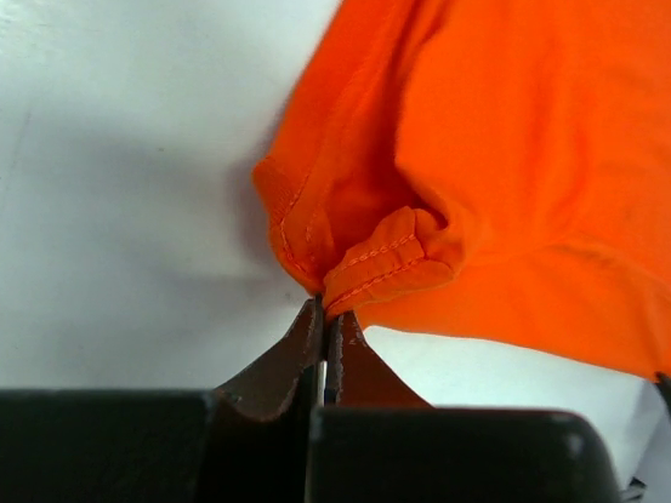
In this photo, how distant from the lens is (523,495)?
0.029m

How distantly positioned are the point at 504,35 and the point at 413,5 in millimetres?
59

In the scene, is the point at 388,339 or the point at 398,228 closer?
the point at 398,228

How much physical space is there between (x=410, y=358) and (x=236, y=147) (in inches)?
6.27

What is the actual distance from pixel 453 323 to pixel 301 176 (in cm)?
14.2

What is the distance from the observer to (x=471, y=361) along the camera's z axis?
309 millimetres

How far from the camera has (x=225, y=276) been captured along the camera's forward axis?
18.5cm

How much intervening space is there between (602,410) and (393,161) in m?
0.453

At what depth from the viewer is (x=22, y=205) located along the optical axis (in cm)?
13.9

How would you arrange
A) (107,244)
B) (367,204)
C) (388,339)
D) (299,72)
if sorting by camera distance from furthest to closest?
(388,339) → (367,204) → (299,72) → (107,244)

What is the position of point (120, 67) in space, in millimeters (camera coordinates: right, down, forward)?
(-64, -55, 143)

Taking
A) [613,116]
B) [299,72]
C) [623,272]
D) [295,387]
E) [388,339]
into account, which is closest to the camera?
[295,387]

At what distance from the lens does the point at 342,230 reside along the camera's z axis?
0.193 meters

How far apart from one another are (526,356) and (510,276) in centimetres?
9.5

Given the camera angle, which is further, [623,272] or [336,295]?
[623,272]

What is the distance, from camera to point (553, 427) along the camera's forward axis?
3.2 centimetres

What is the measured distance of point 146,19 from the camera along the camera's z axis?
14.3 cm

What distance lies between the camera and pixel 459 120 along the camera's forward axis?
0.725 ft

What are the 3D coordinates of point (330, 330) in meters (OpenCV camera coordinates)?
(-0.001, 0.019, 0.117)

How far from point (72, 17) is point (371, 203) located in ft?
0.392

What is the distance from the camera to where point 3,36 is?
0.126 meters

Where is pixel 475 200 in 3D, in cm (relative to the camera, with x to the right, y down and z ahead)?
(7.0, -2.6, 23.7)
